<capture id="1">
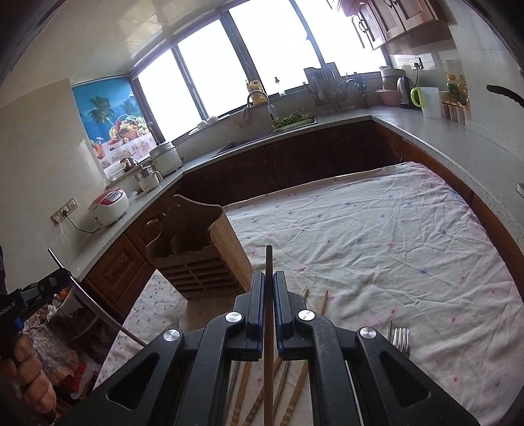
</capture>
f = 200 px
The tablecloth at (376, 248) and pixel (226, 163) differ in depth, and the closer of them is the tablecloth at (376, 248).
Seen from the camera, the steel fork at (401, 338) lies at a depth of 0.17 m.
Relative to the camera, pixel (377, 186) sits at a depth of 0.44 m.
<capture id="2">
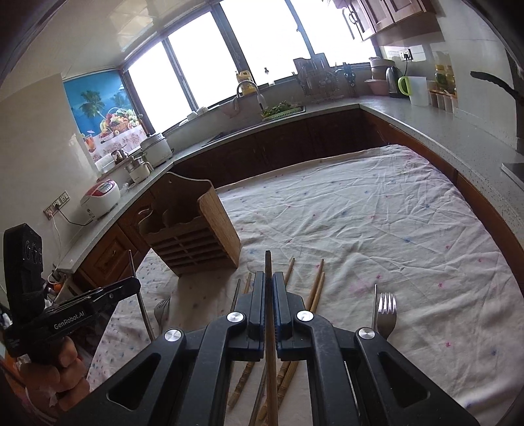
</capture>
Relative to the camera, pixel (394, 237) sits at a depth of 0.27 m.
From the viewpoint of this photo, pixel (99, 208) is 1.01 m away.
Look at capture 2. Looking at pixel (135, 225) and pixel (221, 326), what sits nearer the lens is pixel (221, 326).
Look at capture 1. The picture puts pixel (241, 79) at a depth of 1.60 m.
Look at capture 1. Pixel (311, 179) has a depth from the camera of 1.32 m.
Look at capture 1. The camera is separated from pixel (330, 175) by 1.27 m.
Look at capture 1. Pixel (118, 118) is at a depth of 1.49 m.
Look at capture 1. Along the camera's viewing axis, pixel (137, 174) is 1.36 m out.
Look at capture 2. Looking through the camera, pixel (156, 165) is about 1.65 m away.
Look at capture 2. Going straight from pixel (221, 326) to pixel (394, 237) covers 0.29 m.
